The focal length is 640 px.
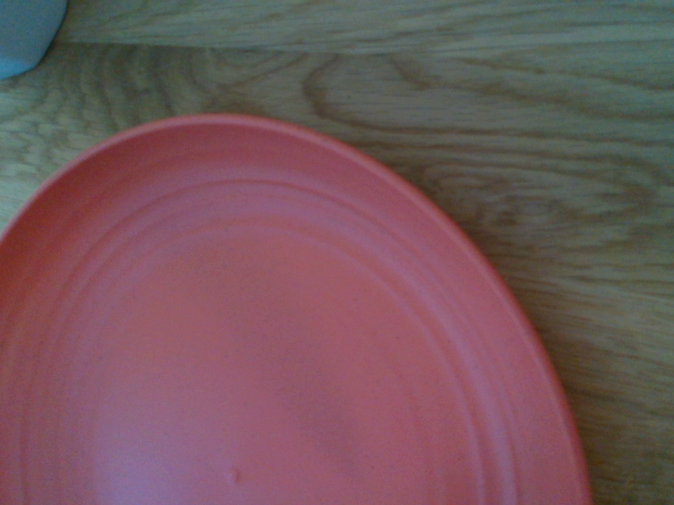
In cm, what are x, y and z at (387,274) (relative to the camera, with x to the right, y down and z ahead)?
(1.2, 0.7, 16.0)

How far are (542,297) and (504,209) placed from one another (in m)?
0.02

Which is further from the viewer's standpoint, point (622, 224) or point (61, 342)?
point (61, 342)

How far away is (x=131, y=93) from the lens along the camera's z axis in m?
0.20

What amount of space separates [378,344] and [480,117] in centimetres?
6.2

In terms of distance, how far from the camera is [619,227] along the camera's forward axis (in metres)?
0.14

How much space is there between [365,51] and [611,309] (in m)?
0.09

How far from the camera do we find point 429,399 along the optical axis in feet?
0.51

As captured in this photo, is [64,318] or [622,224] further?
[64,318]

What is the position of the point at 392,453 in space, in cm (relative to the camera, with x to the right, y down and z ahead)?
(1.4, 5.2, 16.2)

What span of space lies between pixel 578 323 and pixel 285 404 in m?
0.08

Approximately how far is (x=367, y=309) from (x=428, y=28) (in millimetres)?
73

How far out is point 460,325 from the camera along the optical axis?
0.15m

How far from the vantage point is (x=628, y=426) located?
13.9 cm

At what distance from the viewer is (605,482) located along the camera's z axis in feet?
0.47

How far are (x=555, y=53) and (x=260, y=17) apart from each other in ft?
0.27

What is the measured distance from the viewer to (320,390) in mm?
171

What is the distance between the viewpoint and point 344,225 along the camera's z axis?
163 millimetres

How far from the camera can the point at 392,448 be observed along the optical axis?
162 millimetres

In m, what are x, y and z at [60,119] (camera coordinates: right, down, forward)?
(-0.093, -0.043, 0.216)
